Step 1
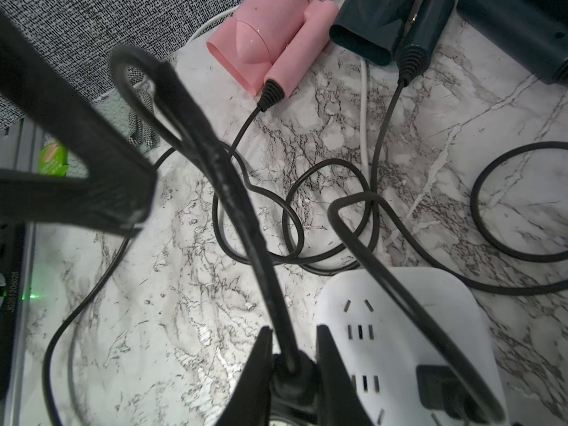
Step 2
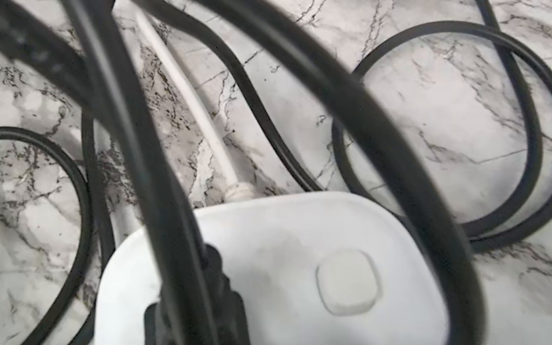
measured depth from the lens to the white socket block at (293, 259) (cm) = 11.6
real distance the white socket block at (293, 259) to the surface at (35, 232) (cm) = 9.9
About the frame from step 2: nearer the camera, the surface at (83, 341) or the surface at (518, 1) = surface at (83, 341)
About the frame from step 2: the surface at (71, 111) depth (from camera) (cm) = 18.2
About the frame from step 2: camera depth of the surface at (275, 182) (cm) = 17.6
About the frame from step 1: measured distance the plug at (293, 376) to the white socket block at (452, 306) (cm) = 11.8
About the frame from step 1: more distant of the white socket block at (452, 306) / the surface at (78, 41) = surface at (78, 41)
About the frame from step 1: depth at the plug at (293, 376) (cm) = 7.5
